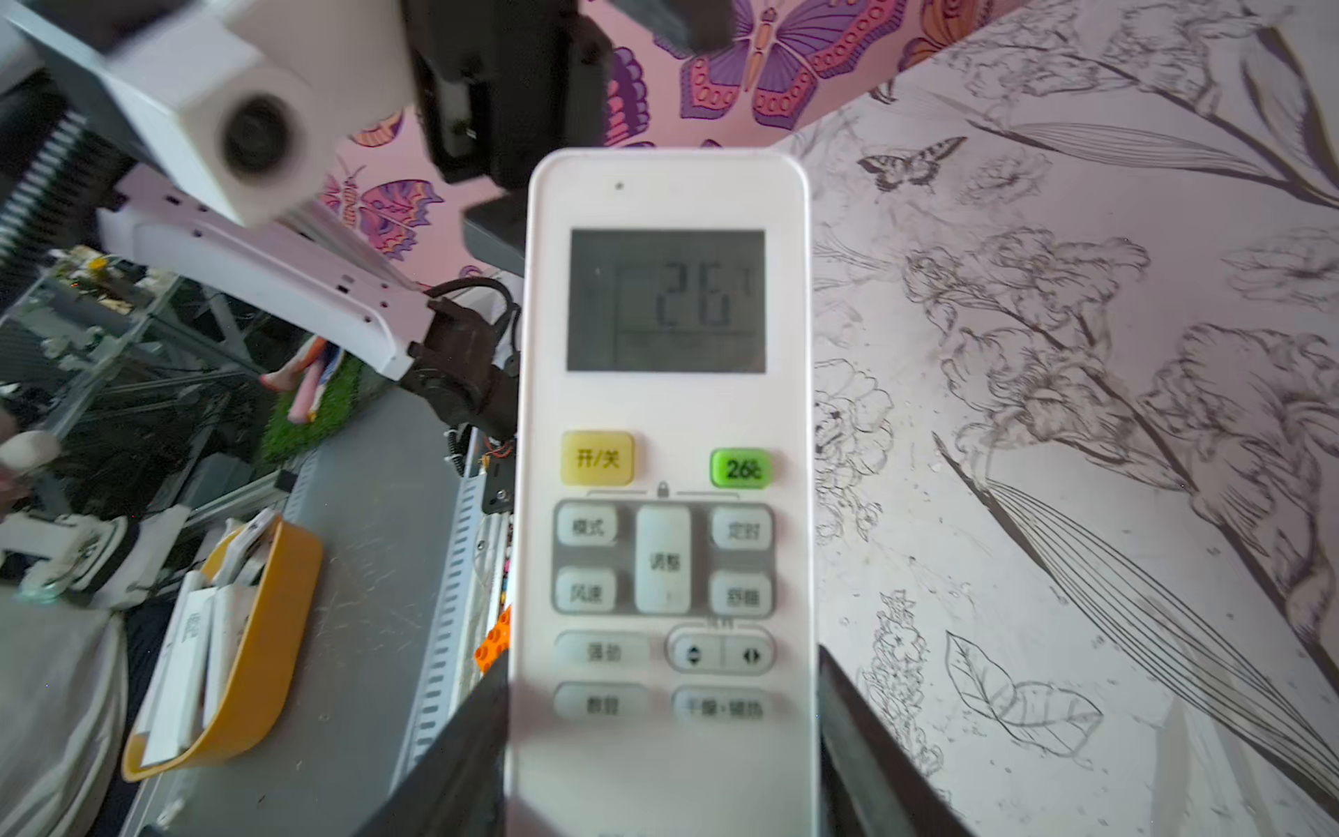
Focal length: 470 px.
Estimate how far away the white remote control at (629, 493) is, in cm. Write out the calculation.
Physical size: about 5.3 cm
Edges: (517, 493), (812, 493)
Size in the image = 812 - 517 = 295 px
Distance from the camera = focal length * physical size / size in the image = 470 * 5.3 / 295 = 8.4 cm
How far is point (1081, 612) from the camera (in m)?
0.244
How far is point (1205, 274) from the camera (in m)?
0.287
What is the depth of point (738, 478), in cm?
8.4
